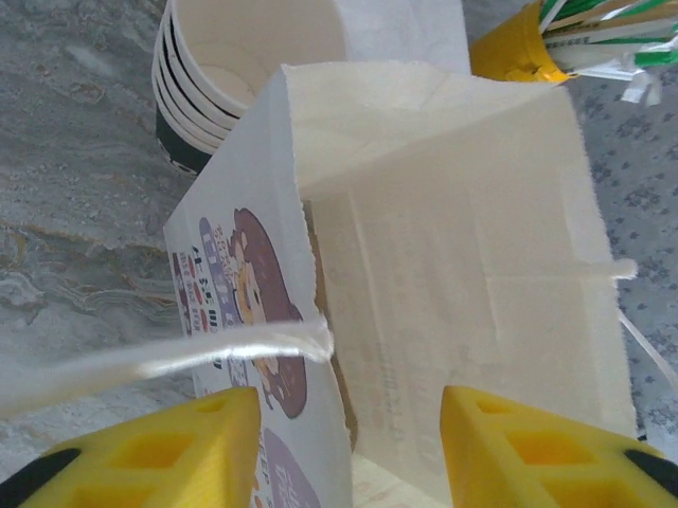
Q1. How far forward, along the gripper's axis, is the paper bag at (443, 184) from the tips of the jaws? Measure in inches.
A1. Roughly 5.2 in

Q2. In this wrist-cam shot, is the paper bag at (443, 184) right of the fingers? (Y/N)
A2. Y

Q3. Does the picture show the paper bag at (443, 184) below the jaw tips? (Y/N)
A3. N

